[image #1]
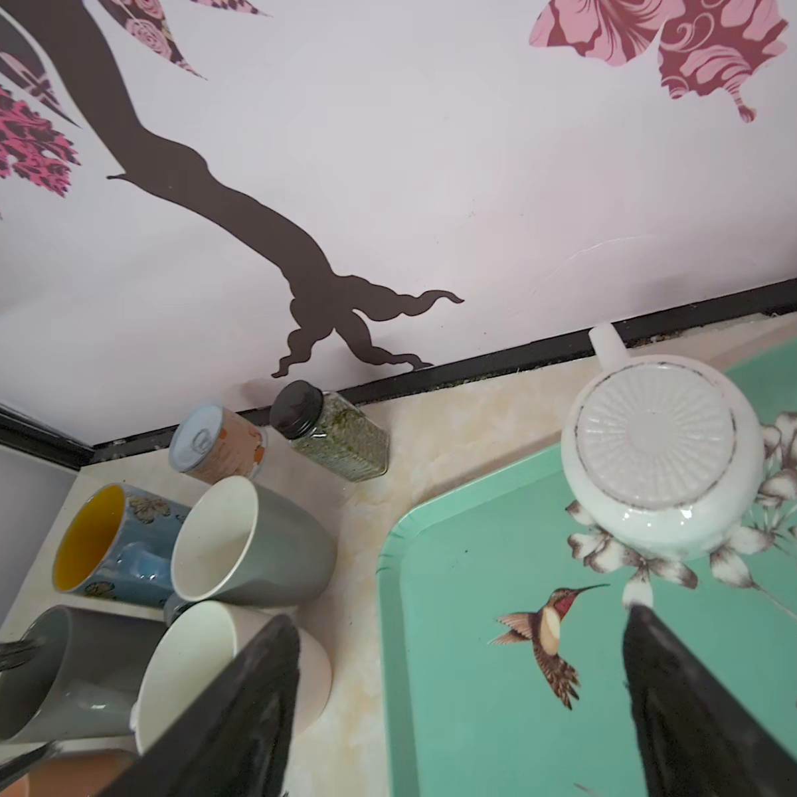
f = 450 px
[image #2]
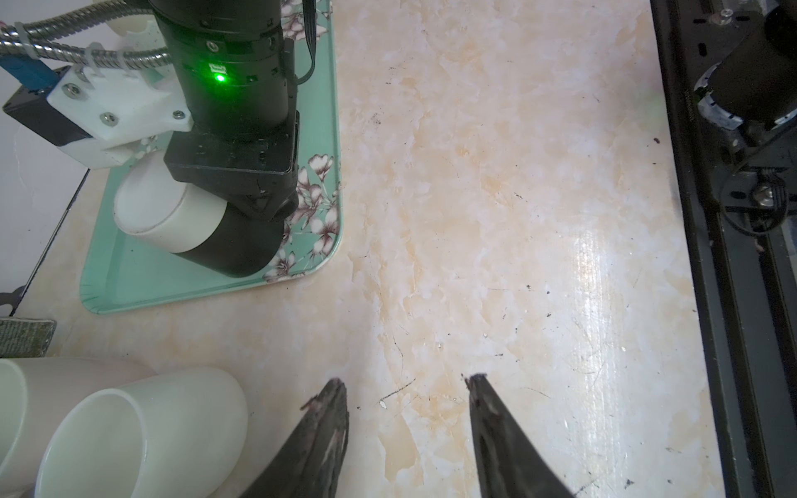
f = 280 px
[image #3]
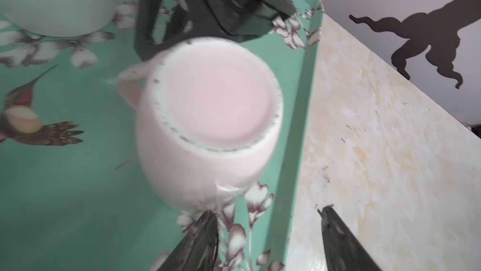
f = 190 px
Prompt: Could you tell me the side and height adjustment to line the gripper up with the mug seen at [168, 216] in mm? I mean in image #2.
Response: left by 161 mm / up by 13 mm

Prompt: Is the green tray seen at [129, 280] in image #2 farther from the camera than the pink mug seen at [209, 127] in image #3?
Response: yes

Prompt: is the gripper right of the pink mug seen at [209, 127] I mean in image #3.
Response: yes

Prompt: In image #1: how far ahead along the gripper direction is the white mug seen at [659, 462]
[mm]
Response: 109 mm

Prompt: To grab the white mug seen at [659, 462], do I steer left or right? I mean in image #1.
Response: right

